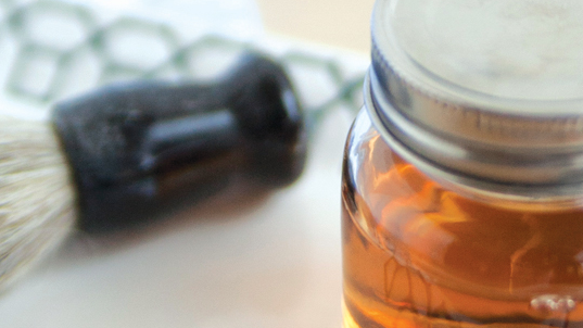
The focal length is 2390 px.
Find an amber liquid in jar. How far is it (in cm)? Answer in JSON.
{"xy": [529, 312], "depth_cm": 42.1}
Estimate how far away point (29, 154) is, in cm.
47.8
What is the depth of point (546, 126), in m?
0.409
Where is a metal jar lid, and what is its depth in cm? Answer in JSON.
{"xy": [539, 65], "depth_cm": 42.1}
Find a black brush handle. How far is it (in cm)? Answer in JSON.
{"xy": [180, 142], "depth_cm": 48.6}
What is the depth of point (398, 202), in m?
0.434
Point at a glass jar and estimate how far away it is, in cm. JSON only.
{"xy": [531, 207], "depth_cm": 41.9}
